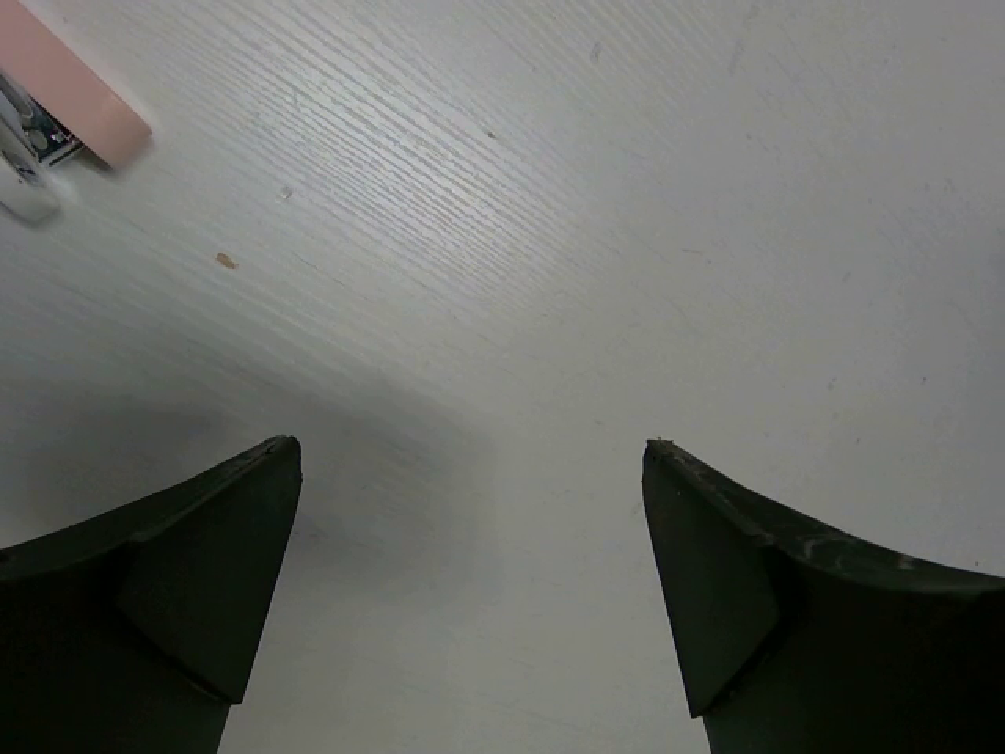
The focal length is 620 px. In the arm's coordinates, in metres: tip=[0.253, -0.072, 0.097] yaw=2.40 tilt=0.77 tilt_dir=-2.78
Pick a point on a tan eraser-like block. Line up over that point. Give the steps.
Tan eraser-like block: at (36, 58)
Where the gripper would land: (383, 383)
Gap right in the image ≈ -0.090 m
Gap up in the image ≈ 0.095 m
Image right, in the arm's axes = (cos(yaw), sin(yaw)) = (cos(2.40), sin(2.40)) = (-0.737, 0.675)
Image up, in the arm's axes = (-sin(yaw), cos(yaw)) = (-0.675, -0.737)
Move = gap right × image right + gap up × image up = -0.090 × (-0.737, 0.675) + 0.095 × (-0.675, -0.737) = (0.002, -0.131) m
New position = tip + move = (0.253, -0.072) + (0.002, -0.131) = (0.255, -0.203) m
Distance to move = √(0.002² + (-0.131)²) = 0.131 m
Lined up before moving (within 0.02 m)? 0.131 ≥ 0.02, so no
